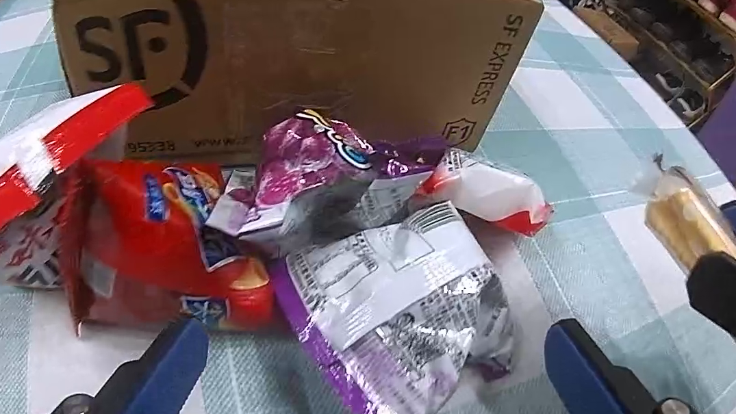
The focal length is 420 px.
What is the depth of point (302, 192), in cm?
12.8
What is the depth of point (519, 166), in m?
0.241
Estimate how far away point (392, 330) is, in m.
0.122
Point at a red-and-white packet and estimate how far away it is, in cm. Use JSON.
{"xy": [18, 202], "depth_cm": 8.1}
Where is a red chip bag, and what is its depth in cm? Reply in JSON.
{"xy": [161, 243], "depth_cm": 11.1}
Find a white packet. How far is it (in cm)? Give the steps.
Pixel: (490, 188)
Edges: (479, 218), (495, 165)
Size in the image = sqrt((495 - 479)**2 + (218 - 165)**2) = 55 px
True size ~ 2.3 cm
Depth = focal length * true size / size in the image = 420 * 2.3 / 55 = 17.6 cm
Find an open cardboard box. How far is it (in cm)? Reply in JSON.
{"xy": [285, 44], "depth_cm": 15.0}
